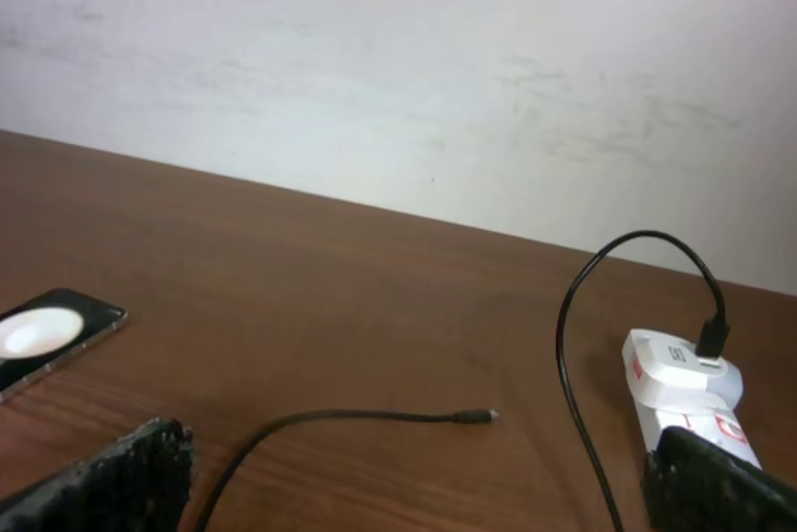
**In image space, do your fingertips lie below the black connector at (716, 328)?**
yes

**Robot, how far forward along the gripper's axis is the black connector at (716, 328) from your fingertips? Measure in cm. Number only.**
21.2

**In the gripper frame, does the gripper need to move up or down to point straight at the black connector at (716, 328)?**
down

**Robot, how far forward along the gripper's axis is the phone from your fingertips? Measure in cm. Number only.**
19.1

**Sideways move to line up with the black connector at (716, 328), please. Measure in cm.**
right 19.8

